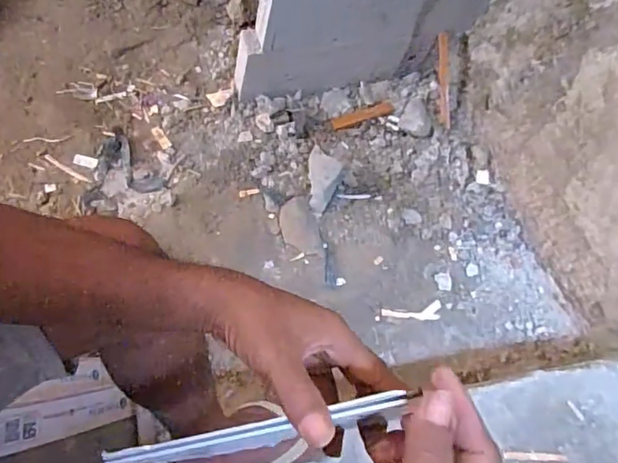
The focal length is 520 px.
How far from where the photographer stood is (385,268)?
1.249 metres

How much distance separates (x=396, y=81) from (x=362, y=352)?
3.974ft

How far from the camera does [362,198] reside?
1.320 meters

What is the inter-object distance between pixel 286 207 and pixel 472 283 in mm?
444

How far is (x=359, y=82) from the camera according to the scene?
1.455 meters

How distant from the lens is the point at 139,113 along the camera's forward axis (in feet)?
4.454

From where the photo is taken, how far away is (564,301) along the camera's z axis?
1.242 meters

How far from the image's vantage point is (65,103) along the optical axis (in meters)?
1.319

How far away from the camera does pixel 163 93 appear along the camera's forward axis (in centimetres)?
138.0

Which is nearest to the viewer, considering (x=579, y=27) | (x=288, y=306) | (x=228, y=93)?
(x=288, y=306)

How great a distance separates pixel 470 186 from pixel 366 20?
1.534ft

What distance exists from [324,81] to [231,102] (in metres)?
0.258

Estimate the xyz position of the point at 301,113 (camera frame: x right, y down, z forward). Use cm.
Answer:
(-2.8, -31.8, 139.4)

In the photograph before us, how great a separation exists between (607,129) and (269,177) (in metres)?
0.669

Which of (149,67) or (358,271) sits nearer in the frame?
(358,271)

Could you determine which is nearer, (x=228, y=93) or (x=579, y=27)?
(x=579, y=27)

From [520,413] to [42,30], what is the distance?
5.023 feet

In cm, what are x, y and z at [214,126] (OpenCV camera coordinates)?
(-25.6, -28.3, 134.8)

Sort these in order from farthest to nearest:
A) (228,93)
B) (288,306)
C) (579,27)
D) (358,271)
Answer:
1. (228,93)
2. (358,271)
3. (579,27)
4. (288,306)

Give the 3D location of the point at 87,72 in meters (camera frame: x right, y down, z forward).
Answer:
(-0.634, -0.456, 1.365)

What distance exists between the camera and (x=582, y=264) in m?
1.168

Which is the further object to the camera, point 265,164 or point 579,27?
point 265,164

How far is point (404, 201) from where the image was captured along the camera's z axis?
1332mm
